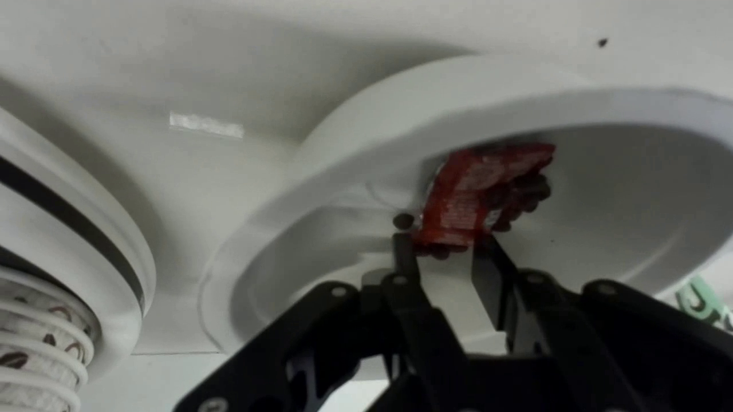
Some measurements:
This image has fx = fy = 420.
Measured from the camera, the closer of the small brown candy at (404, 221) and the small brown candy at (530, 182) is the small brown candy at (530, 182).
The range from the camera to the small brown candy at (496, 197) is 6 in.
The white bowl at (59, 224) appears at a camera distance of 4 in.
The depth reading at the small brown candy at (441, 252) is 6 in.
